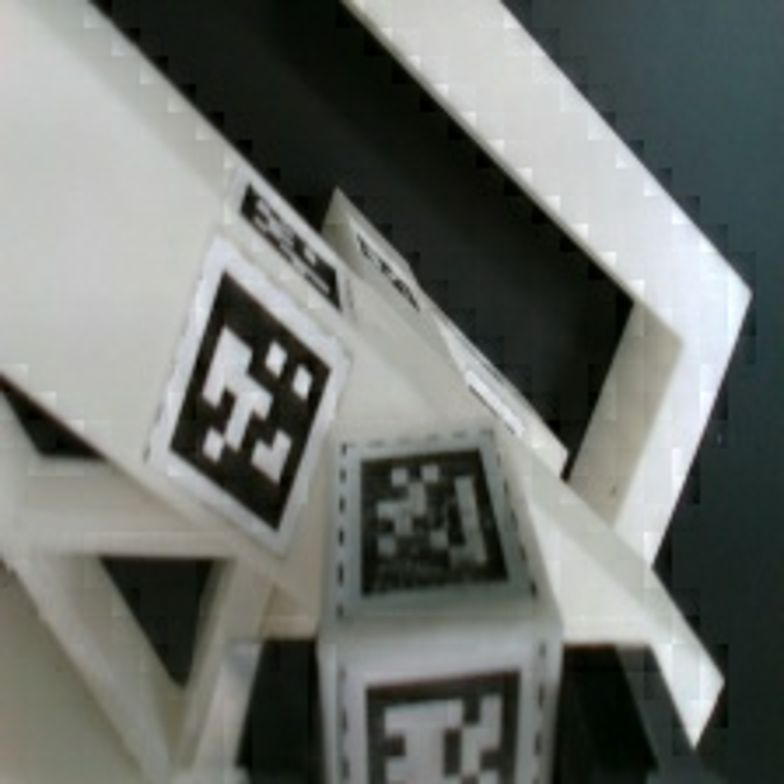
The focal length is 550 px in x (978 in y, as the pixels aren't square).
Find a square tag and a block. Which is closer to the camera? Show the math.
Square tag: at (253, 386), depth ~ 9.2 cm
Block: at (439, 642), depth ~ 6.6 cm
Compare the depths: 6.6 < 9.2
Closer: block
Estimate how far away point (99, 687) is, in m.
0.107
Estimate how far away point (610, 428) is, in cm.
21.0
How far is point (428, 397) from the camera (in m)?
0.101
